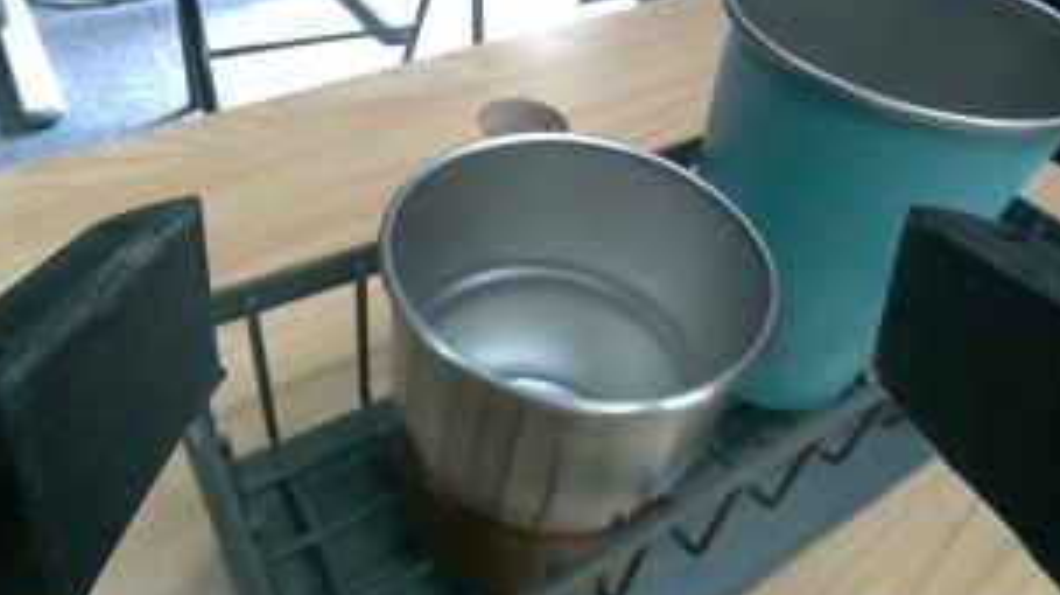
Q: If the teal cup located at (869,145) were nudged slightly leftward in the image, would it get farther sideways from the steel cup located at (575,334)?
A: no
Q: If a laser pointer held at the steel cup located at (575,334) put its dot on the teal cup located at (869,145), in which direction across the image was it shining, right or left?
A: right
